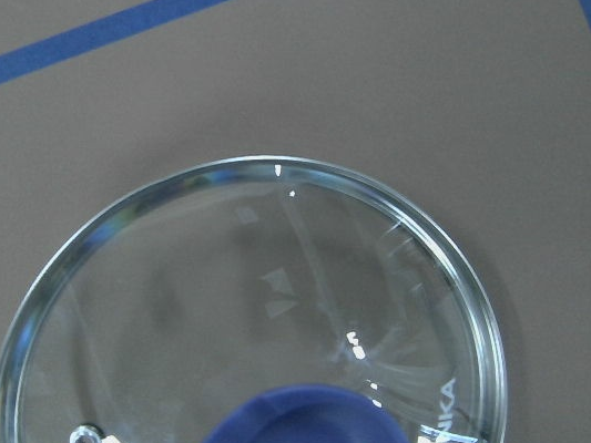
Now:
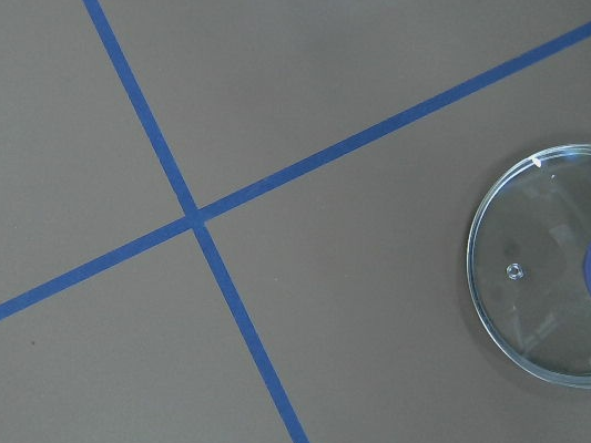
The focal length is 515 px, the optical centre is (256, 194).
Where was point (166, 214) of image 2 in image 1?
out of view
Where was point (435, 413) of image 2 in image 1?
out of view
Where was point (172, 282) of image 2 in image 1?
out of view
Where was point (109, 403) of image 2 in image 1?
out of view
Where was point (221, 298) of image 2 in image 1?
out of view
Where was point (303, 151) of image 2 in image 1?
out of view
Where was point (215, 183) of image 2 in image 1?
out of view
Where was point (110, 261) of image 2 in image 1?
out of view
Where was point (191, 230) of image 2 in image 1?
out of view
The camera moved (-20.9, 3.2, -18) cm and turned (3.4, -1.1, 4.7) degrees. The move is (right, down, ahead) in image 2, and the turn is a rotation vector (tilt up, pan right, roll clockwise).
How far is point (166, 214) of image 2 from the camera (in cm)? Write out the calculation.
Same point in image 1: out of view, so can't triangulate
Estimated depth ≈ 36.7 cm
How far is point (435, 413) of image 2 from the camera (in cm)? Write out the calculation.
Same point in image 1: out of view, so can't triangulate
Estimated depth ≈ 36.3 cm
